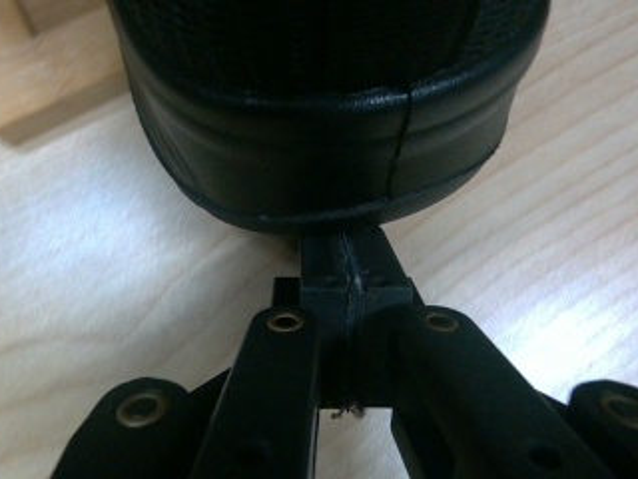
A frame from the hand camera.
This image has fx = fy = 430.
Question: How far is the spot at pixel (178, 228) from where the picture was taken (cm)? Digits only.
Answer: 12

Question: So how far away from us is the spot at pixel (282, 126) in this picture (cm)? Digits only.
Answer: 7

Question: Give me the range from the camera to the spot at pixel (44, 76). [cm] Digits only.
Answer: 11

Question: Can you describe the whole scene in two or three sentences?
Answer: A black mechanical gripper with brass-colored rings at its joints comes in from the bottom of the photo. Its tip is at the edge of a rounded black object with a smooth, leather-like outside, a vertical seam and a dark mesh-like inside. The surface below is light wood grain with bright reflections, and part of a pale wooden item shows in the top-left corner.

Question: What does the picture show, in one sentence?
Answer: It shows a close view of a black jointed gripper at the edge of a curved black item with a visible seam, above a light wood-patterned surface.

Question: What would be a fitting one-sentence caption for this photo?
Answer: A black gripper reaches toward a rounded, black, leather-like object on a pale wood-grain surface.

Question: Which is further off, the spot at pixel (637, 202) or the point located at (323, 110)?
Answer: spot at pixel (637, 202)

